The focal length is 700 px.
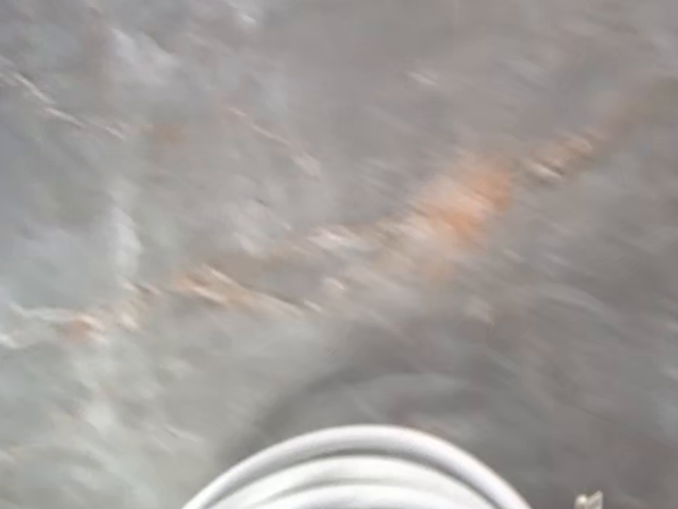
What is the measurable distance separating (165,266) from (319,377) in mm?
35

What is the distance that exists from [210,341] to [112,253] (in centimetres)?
2.5

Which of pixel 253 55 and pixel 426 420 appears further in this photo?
pixel 253 55

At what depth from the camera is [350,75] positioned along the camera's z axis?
0.124 metres

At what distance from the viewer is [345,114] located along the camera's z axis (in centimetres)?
12.3

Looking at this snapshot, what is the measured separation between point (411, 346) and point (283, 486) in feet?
0.091

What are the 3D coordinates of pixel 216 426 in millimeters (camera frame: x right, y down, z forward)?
(-18, 27, 128)

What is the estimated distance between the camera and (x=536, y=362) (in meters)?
0.102

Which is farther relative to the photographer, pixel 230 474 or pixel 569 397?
pixel 230 474

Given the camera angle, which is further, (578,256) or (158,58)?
(158,58)

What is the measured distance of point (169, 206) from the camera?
13.8cm

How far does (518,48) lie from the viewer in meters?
0.110

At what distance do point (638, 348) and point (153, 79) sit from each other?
9.8cm

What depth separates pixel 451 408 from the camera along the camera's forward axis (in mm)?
108

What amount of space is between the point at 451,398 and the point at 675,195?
0.148ft

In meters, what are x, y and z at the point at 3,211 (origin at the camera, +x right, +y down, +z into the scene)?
(-0.058, -0.007, 0.155)

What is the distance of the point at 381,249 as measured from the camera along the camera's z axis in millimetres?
117

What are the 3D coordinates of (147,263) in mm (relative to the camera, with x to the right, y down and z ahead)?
(-31, 2, 138)

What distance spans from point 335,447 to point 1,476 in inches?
2.56

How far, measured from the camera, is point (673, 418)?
0.091 m

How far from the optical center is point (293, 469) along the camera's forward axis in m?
0.115
